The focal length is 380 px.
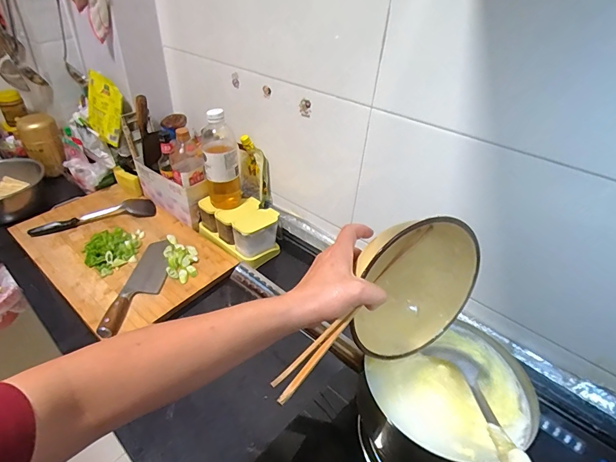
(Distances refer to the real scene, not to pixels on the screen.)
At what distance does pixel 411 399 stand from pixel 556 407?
1.277 ft

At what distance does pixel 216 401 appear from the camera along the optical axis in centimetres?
63.7

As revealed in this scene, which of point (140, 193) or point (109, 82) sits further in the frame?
point (140, 193)

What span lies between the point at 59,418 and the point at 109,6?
871mm

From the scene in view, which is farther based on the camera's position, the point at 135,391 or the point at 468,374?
the point at 468,374

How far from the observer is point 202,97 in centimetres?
100.1

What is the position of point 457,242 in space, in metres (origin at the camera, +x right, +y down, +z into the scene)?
(0.179, 0.015, 0.476)

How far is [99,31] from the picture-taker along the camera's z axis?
0.847m

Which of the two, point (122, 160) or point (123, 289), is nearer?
point (123, 289)

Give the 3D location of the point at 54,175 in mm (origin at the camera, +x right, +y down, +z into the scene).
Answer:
(-774, -170, 1076)

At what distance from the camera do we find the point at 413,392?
1.559 ft

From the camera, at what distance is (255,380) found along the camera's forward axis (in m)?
0.658

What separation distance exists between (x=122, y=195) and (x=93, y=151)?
146 mm

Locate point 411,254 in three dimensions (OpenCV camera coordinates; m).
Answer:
(0.127, 0.030, 0.484)

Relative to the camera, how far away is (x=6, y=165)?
3.247 ft

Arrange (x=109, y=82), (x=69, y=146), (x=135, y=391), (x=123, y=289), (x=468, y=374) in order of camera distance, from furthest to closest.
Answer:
(x=69, y=146)
(x=109, y=82)
(x=123, y=289)
(x=468, y=374)
(x=135, y=391)

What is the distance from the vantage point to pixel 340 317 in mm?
373

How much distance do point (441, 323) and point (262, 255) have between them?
48.4cm

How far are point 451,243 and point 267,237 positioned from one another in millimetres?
486

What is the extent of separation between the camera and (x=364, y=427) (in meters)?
0.547

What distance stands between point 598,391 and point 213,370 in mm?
633

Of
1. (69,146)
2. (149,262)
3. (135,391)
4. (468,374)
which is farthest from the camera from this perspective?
(69,146)

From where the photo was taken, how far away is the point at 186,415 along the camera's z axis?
619 millimetres
